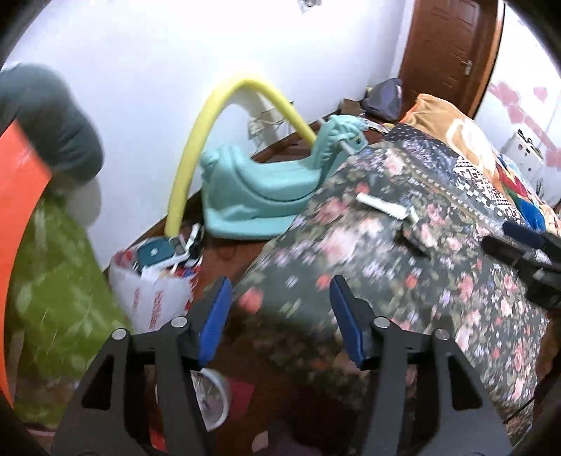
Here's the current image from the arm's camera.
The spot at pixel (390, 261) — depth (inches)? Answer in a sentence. The camera sees the spot at pixel (390, 261) at a depth of 10.3 inches.
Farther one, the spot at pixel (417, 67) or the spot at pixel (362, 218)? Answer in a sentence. Depth comparison of the spot at pixel (417, 67) and the spot at pixel (362, 218): the farther is the spot at pixel (417, 67).
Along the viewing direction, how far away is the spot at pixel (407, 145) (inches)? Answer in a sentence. The camera's distance to the spot at pixel (407, 145) comes out to 17.0 inches.
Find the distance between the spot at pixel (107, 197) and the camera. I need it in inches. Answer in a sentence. The depth of the spot at pixel (107, 197) is 20.3 inches.
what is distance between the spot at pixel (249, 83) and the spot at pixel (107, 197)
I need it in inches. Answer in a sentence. The actual distance between the spot at pixel (249, 83) and the spot at pixel (107, 197) is close to 24.9 inches.
